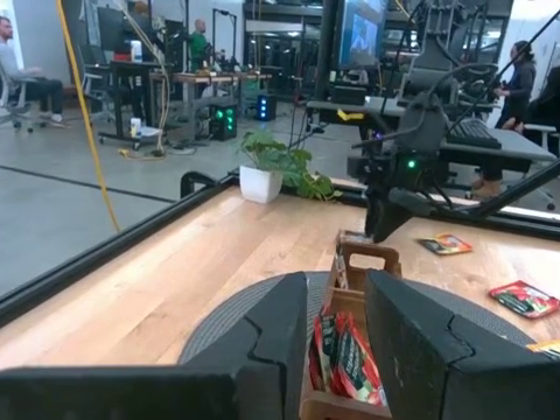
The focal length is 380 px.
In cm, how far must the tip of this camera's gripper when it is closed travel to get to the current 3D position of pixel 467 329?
4.7

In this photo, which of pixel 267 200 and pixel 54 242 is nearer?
pixel 267 200

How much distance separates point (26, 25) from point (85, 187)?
2.859 metres

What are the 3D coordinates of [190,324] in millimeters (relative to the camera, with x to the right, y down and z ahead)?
(-91, 119, 392)

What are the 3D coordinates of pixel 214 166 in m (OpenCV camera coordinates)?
(-0.679, -0.453, 3.974)

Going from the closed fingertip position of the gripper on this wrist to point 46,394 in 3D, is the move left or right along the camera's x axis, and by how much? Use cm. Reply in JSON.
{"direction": "left", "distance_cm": 3.7}

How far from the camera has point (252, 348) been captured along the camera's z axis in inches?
2.43

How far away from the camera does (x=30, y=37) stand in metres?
4.682

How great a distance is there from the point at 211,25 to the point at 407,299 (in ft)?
16.228

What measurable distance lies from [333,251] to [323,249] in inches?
0.60

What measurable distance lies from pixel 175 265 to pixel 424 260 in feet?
1.176

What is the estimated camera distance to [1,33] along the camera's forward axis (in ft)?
14.047

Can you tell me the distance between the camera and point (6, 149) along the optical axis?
3.941 m

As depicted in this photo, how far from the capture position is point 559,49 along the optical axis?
3.610 meters

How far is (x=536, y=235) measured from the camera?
676 mm

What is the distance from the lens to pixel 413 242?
62.1 cm

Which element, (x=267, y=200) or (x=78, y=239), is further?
(x=78, y=239)

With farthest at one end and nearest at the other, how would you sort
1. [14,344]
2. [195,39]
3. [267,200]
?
[195,39], [267,200], [14,344]

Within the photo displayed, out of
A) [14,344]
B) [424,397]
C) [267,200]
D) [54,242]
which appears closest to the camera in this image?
[424,397]

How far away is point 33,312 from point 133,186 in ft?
9.849

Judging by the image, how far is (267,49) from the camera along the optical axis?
4439mm

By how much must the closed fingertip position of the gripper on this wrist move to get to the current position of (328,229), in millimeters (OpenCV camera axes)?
(68, 13, 537)

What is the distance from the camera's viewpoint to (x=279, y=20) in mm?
4328

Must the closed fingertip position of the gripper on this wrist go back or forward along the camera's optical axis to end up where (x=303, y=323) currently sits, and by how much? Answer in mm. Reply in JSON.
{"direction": "back", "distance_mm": 25}

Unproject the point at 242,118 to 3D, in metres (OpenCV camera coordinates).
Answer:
(-0.468, -1.144, 4.773)

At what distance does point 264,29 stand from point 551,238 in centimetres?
435.6

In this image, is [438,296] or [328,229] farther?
[328,229]
